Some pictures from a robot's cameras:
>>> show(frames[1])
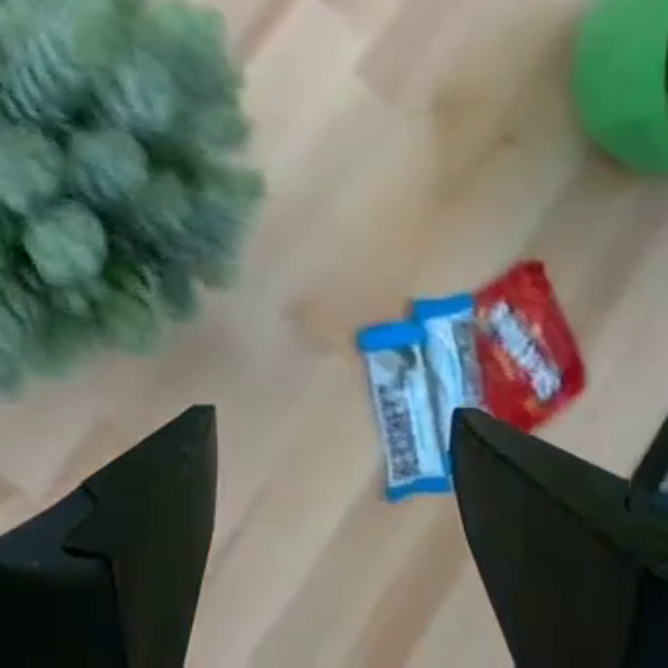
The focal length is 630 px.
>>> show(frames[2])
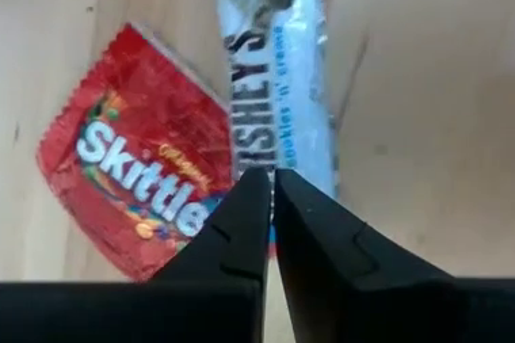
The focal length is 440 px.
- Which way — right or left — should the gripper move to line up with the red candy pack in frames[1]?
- right
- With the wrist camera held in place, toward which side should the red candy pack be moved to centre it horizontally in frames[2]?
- right
